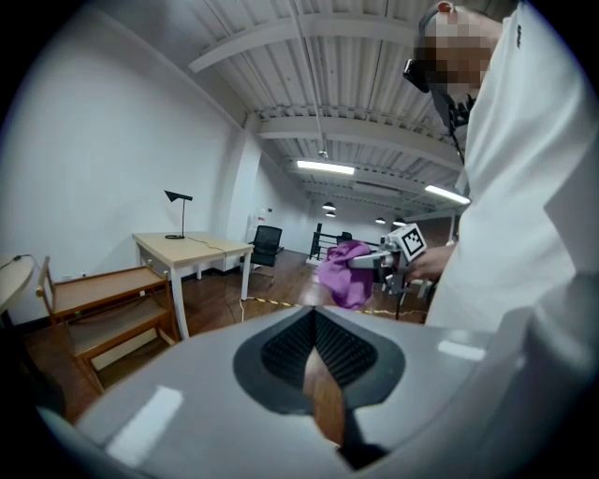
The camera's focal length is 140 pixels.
The distance between the camera and the spot at pixel (233, 196) comes out to 1.9 m.
The distance between the camera and the spot at pixel (389, 156) comes out to 2.4 m.
The distance between the camera and the cloth @ (343, 273) comes out to 0.3 m.
The distance between the camera and the spot at pixel (200, 158) comes out to 1.4 m.
The distance between the camera and the spot at pixel (238, 212) comes out to 2.0 m.
The distance between the camera and the spot at pixel (230, 209) comes out to 1.9 m.
